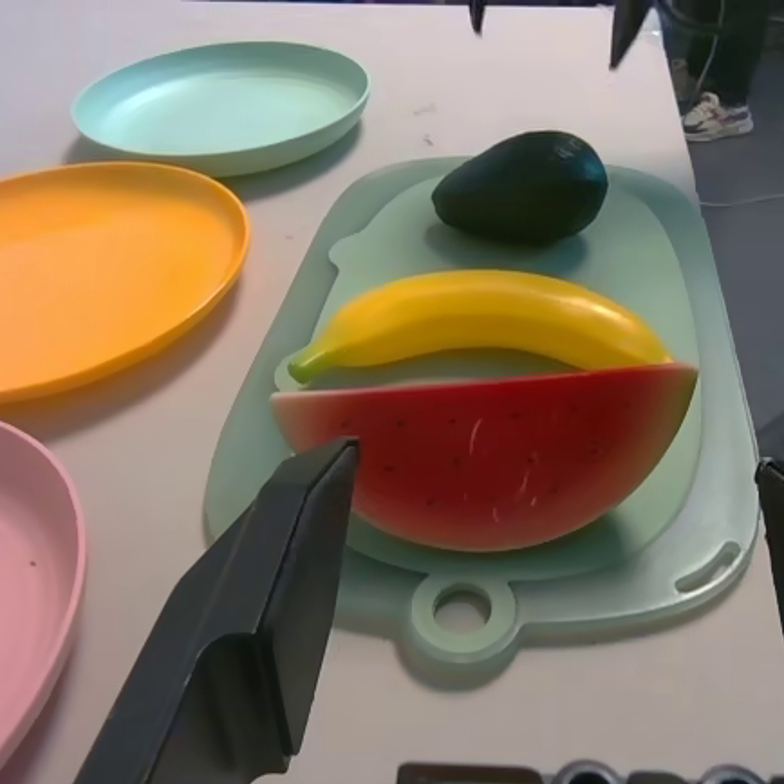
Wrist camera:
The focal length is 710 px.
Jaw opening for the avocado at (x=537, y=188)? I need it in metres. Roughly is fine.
~0.06 m

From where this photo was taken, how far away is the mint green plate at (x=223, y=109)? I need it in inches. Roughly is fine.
~20 in

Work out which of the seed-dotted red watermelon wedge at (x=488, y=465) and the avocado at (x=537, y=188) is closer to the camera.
the seed-dotted red watermelon wedge

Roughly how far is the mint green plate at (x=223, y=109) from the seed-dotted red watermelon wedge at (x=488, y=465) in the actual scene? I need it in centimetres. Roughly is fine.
~44 cm

